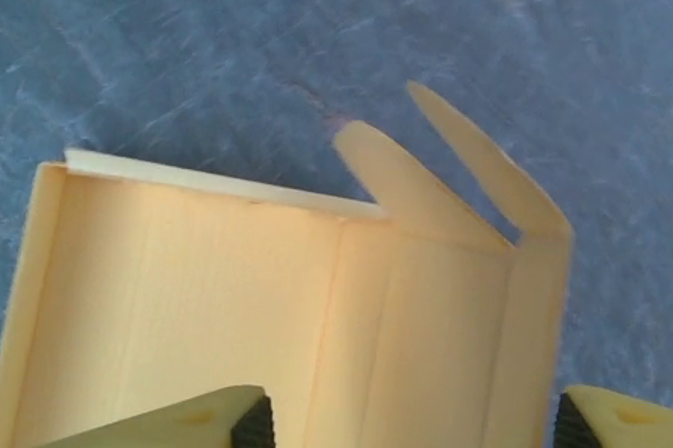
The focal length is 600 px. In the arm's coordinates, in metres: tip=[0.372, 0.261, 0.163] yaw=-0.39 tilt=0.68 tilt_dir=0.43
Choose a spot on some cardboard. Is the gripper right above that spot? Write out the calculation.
Cardboard: pixel (171, 304)
Going straight down, the gripper lands at: (226, 294)
Error right in the image ≈ -0.019 m
Error up in the image ≈ -0.002 m
Image right, in the arm's axes = (cos(yaw), sin(yaw)) = (cos(-0.39), sin(-0.39)) = (0.925, -0.380)
Image up, in the arm's axes = (-sin(yaw), cos(yaw)) = (0.380, 0.925)
Move = error right × image right + error up × image up = -0.019 × (0.925, -0.380) + (-0.002) × (0.380, 0.925) = (-0.018, 0.005) m
Target = tip + move = (0.372, 0.261) + (-0.018, 0.005) = (0.354, 0.266) m
Distance to move = √((-0.018)² + 0.005²) = 0.019 m
Lined up (within 0.02 m)? 0.019 < 0.02, so yes
